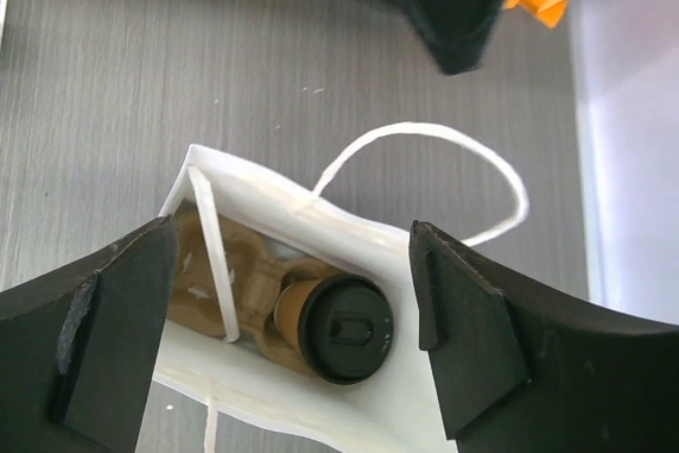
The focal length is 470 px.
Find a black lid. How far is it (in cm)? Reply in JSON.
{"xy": [344, 320], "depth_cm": 37.4}
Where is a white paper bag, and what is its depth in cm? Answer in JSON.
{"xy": [385, 417], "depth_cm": 33.8}
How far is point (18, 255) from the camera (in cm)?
43.9
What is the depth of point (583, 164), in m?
0.623
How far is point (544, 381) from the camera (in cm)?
6.8
